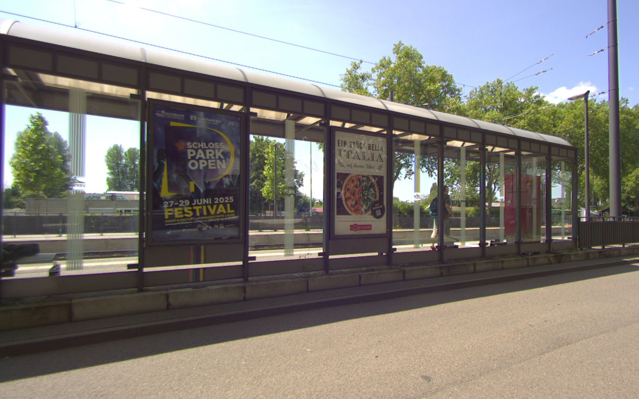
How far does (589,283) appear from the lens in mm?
6878

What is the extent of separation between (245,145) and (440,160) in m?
4.10

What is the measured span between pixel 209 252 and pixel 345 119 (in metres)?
3.11

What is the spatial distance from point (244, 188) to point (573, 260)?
29.8ft

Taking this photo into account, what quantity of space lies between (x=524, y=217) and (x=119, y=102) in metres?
9.36

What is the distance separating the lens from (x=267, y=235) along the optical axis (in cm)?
1521

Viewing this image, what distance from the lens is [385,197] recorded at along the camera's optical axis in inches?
255

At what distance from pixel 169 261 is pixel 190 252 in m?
0.28

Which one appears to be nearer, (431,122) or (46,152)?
(431,122)

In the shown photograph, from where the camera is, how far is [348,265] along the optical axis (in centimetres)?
604

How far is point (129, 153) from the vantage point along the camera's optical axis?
437 cm

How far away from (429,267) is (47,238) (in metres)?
12.1

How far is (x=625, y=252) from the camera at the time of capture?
1106cm

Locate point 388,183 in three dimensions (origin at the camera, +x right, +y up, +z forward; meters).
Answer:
(1.29, 0.30, 6.40)

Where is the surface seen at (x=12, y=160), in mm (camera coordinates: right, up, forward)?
(-22446, 2721, 25718)

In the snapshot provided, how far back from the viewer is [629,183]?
2412 inches

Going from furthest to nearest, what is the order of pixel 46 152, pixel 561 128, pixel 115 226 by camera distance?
pixel 561 128 → pixel 46 152 → pixel 115 226

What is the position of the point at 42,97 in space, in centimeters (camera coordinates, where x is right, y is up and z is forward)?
(-425, 150, 540)

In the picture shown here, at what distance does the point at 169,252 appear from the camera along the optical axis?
15.2 feet

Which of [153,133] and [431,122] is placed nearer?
[153,133]

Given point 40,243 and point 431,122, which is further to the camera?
point 40,243

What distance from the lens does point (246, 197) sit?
5012 millimetres

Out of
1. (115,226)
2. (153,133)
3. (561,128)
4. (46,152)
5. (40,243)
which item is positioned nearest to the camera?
(153,133)
